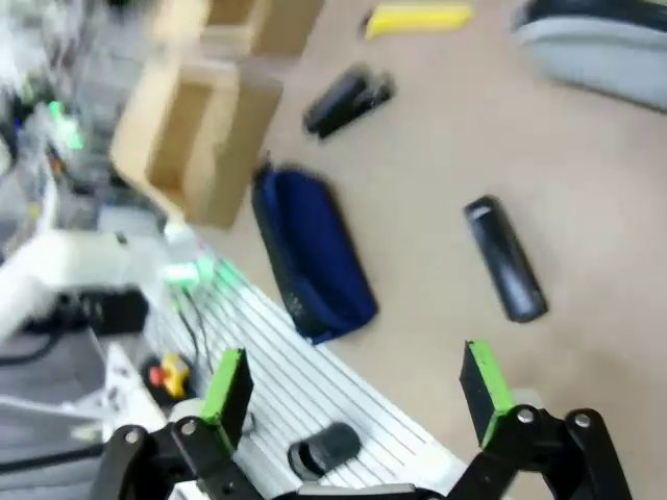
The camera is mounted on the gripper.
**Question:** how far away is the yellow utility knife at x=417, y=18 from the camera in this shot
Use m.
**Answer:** 0.383 m.

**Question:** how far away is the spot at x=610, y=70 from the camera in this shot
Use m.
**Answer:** 0.238 m.

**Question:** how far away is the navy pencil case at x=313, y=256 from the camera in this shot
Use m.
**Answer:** 0.407 m.

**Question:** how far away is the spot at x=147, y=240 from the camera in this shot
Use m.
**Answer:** 0.789 m.

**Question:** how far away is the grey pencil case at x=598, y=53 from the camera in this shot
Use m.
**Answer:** 0.229 m.

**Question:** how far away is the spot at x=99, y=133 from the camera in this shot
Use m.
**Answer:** 1.870 m.

